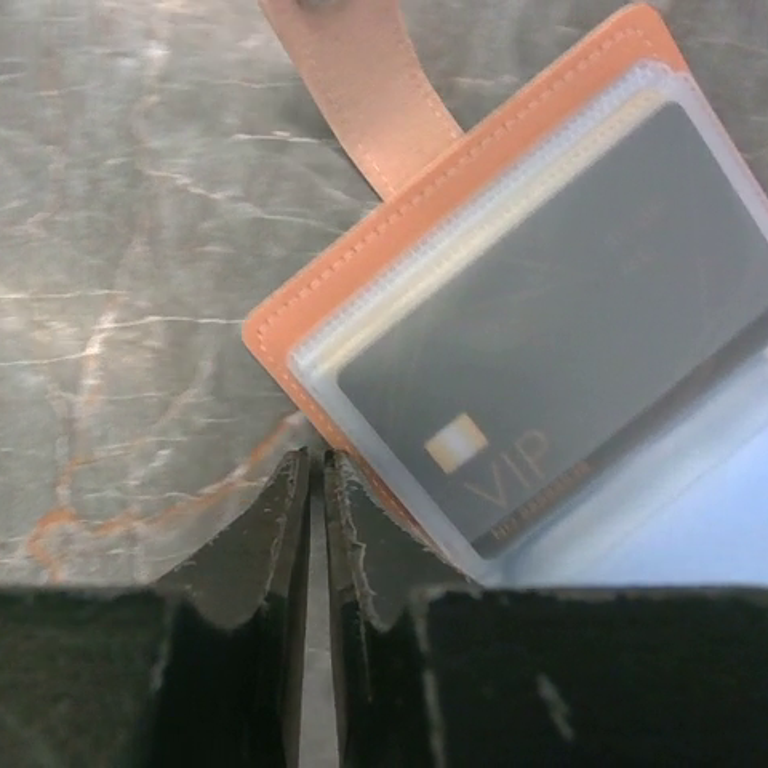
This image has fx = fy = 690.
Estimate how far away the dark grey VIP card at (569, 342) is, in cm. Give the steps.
Actual size ≈ 8.7 cm
Edge pixels: (411, 471), (742, 201)
Apparent size = √((742 − 411)² + (471 − 201)²) = 427 px
Distance from the camera = focal length × actual size ÷ apparent size = 690 × 8.7 ÷ 427 = 14.1 cm
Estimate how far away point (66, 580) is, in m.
0.157
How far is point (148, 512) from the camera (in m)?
0.155
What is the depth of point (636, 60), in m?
0.136
